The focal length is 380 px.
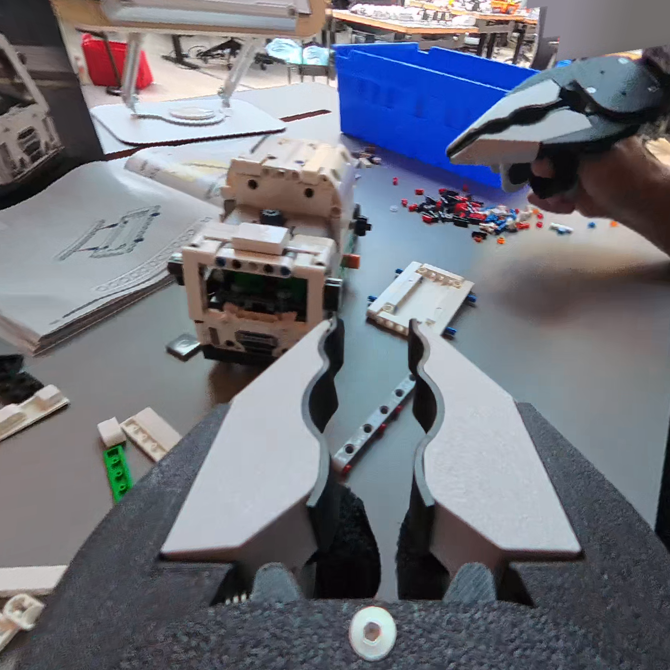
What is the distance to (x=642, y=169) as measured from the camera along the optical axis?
0.311 m

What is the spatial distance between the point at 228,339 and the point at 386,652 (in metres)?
0.194

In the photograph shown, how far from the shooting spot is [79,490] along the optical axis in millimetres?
184

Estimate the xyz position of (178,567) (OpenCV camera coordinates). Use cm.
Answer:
(-2.4, 3.8, 6.1)

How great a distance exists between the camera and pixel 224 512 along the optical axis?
0.069 m

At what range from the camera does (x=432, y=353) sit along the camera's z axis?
0.113 metres

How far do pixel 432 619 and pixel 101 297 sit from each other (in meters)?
0.291

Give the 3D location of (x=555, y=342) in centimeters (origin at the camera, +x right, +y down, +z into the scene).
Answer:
(16.7, 0.7, 26.9)

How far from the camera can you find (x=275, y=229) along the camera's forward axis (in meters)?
0.207

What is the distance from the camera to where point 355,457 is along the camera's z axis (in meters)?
0.196

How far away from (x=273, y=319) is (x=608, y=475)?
202 millimetres

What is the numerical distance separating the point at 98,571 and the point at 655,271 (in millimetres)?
475

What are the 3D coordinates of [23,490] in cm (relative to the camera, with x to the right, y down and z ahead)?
(-13.7, 7.2, 18.5)

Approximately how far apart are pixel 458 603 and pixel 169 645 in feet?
0.128

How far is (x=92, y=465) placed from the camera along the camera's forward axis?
0.636ft

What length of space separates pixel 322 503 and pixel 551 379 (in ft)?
0.746

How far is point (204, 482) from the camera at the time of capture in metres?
0.076

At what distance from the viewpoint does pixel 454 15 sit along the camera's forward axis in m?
3.387
